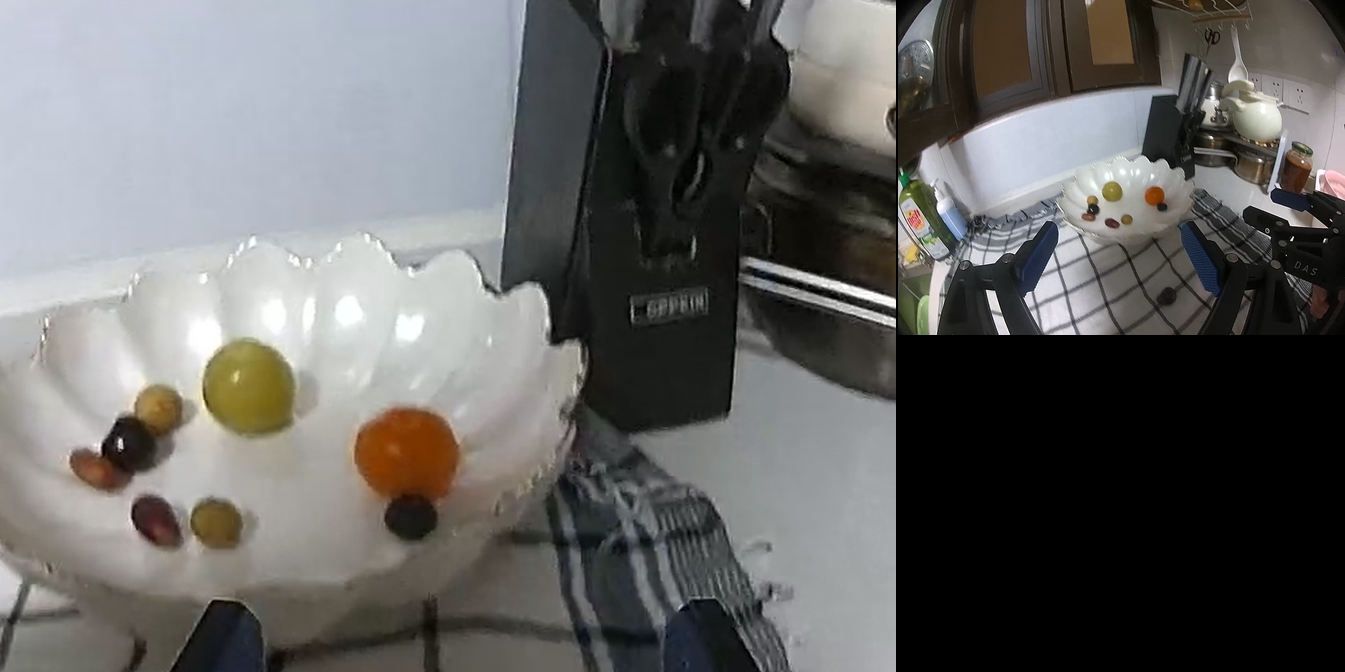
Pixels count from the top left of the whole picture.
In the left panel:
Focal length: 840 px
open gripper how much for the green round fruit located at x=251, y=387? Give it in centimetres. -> 4.8 cm
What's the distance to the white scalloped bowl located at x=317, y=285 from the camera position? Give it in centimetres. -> 46.7 cm
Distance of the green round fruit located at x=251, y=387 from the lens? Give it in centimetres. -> 40.1 cm
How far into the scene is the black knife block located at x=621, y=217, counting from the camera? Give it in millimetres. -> 373 mm
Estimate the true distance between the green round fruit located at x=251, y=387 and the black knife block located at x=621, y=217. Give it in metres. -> 0.195 m
